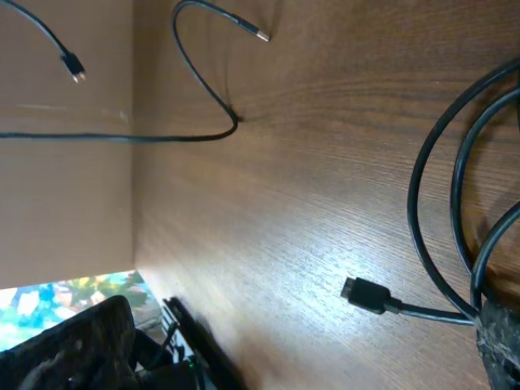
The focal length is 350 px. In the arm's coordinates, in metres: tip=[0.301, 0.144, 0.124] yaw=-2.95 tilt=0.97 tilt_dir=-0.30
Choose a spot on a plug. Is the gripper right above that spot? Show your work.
Plug: pixel (365, 294)
Going straight down, the gripper lands at: (516, 258)
Gap right in the picture ≈ -0.054 m
Gap up in the picture ≈ -0.022 m
Picture right, in the arm's axes = (cos(yaw), sin(yaw)) = (cos(-2.95), sin(-2.95)) = (-0.982, -0.190)
Picture up, in the arm's axes = (-sin(yaw), cos(yaw)) = (0.190, -0.982)
Move = gap right × picture right + gap up × picture up = -0.054 × (-0.982, -0.190) + (-0.022) × (0.190, -0.982) = (0.049, 0.032) m
New position = tip + move = (0.301, 0.144) + (0.049, 0.032) = (0.350, 0.176) m
Distance to move = √(0.049² + 0.032²) = 0.059 m
Lined up (within 0.02 m)? 0.059 ≥ 0.02, so no
